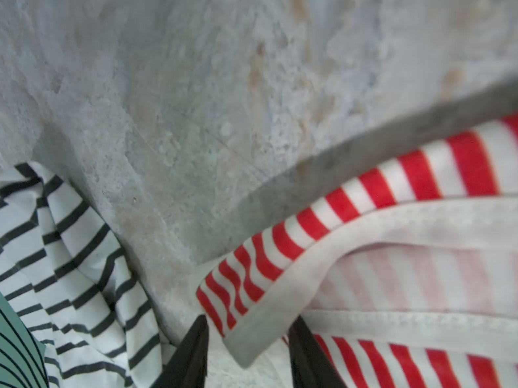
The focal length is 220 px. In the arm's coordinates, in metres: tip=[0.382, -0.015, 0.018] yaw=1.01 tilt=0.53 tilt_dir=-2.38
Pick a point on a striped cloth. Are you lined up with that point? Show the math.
Striped cloth: at (49, 253)
Where the gripper would land: (260, 298)
Gap right in the picture ≈ -0.115 m
Gap up in the picture ≈ 0.009 m
Picture right, in the arm's axes = (cos(yaw), sin(yaw)) = (cos(1.01), sin(1.01)) = (0.532, 0.847)
Picture up, in the arm's axes = (-sin(yaw), cos(yaw)) = (-0.847, 0.532)
Move = gap right × picture right + gap up × picture up = -0.115 × (0.532, 0.847) + 0.009 × (-0.847, 0.532) = (-0.069, -0.093) m
New position = tip + move = (0.382, -0.015) + (-0.069, -0.093) = (0.313, -0.108) m
Distance to move = √((-0.069)² + (-0.093)²) = 0.116 m
Lined up (within 0.02 m)? 0.116 ≥ 0.02, so no
